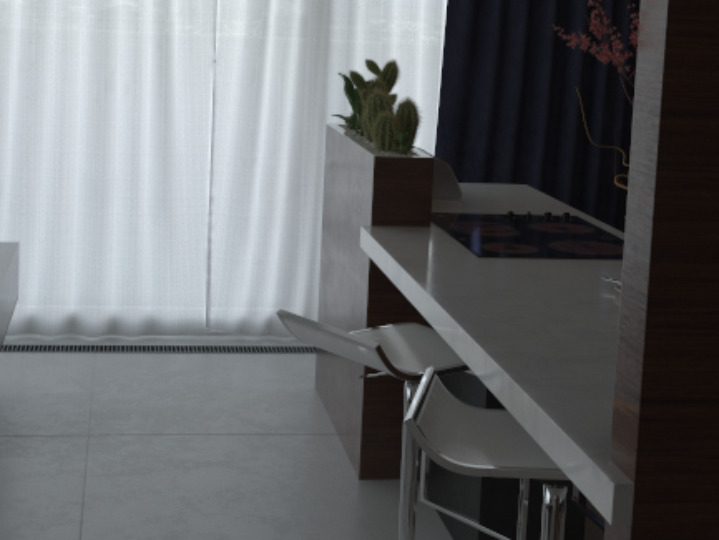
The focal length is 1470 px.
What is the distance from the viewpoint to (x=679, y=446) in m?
2.06

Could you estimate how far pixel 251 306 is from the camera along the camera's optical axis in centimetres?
604

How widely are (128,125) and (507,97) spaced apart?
1.54m

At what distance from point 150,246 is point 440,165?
161cm

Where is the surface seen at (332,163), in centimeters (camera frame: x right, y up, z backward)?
(-9, 37, -503)

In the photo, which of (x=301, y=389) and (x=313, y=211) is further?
(x=313, y=211)

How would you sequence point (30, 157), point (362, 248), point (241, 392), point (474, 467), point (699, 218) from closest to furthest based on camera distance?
1. point (699, 218)
2. point (474, 467)
3. point (362, 248)
4. point (241, 392)
5. point (30, 157)

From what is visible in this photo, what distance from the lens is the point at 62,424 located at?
4802 mm

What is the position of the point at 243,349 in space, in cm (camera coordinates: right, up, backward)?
(-46, -31, -588)

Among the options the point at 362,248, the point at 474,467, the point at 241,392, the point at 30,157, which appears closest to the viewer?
the point at 474,467

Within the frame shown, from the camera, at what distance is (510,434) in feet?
8.89

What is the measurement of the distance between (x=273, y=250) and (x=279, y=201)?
7.9 inches

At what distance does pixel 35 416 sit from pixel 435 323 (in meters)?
2.10

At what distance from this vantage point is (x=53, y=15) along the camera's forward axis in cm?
572

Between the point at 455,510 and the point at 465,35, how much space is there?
2766mm

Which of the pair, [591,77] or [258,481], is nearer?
[258,481]

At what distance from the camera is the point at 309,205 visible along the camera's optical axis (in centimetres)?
599

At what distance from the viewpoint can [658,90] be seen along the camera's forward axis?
77.8 inches

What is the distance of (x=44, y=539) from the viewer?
383 centimetres

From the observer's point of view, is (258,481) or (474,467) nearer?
(474,467)

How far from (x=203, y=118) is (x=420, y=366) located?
9.53 ft

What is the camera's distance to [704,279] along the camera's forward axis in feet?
6.64

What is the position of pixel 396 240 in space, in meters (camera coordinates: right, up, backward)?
(0.10, 0.08, -4.02)
